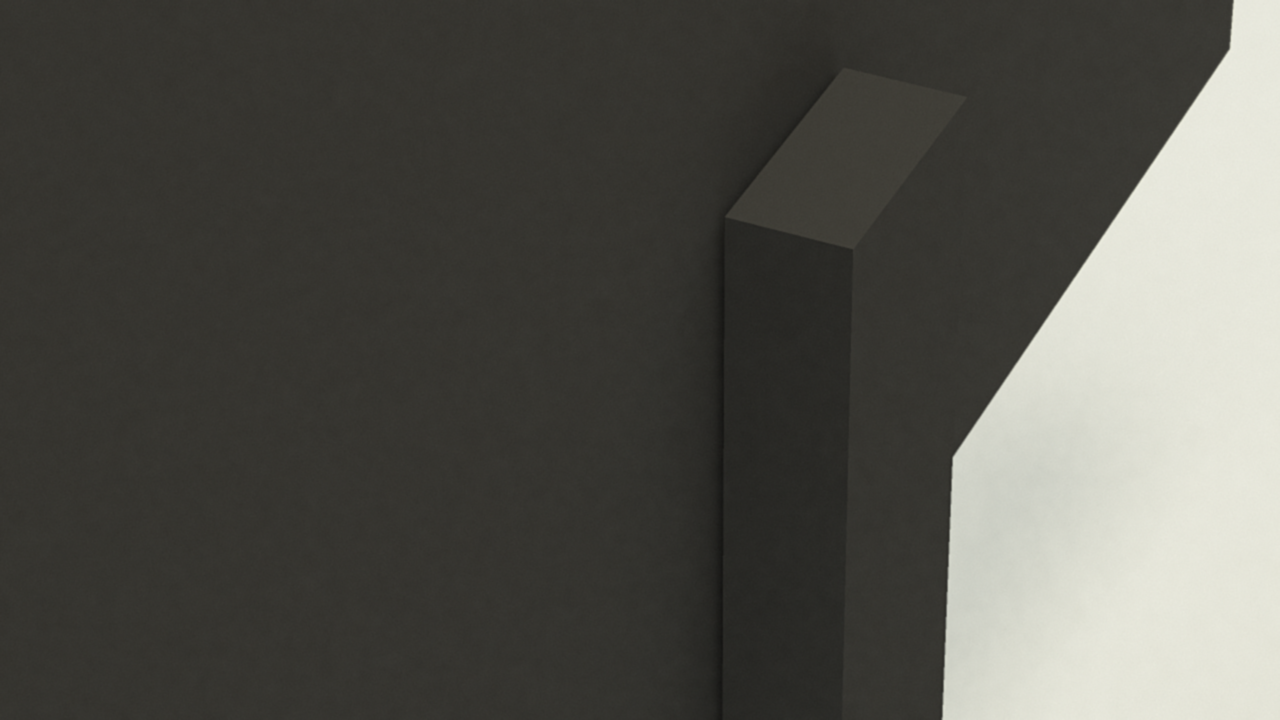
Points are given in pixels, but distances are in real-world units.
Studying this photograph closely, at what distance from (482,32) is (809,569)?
188mm

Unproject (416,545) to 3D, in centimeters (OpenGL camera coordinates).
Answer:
(-3.6, -3.0, -76.4)

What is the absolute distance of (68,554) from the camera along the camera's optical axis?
0.651m

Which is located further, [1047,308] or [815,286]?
[1047,308]

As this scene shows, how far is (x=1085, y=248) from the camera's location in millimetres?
1089

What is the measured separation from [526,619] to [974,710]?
1.236ft

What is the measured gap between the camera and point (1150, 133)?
3.662ft

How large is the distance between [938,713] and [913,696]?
0.84 inches

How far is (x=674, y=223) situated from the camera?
2.746 ft

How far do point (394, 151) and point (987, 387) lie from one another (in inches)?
13.61

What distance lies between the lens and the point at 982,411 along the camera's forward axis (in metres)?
1.044

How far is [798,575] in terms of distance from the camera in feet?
2.938

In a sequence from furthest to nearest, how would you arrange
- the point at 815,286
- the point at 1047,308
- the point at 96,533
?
the point at 1047,308, the point at 815,286, the point at 96,533

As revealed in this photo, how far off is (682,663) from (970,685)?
0.297 meters

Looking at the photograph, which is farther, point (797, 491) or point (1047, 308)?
point (1047, 308)

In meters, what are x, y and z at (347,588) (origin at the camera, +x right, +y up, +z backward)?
(-0.046, -0.036, -0.743)

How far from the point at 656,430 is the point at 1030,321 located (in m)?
0.224

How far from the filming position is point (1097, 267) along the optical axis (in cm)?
133.4

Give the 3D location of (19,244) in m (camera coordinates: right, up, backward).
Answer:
(-0.080, 0.015, -0.616)

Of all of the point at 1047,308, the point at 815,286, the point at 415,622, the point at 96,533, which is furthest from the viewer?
the point at 1047,308

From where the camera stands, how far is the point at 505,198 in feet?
2.503

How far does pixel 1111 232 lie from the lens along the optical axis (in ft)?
4.422
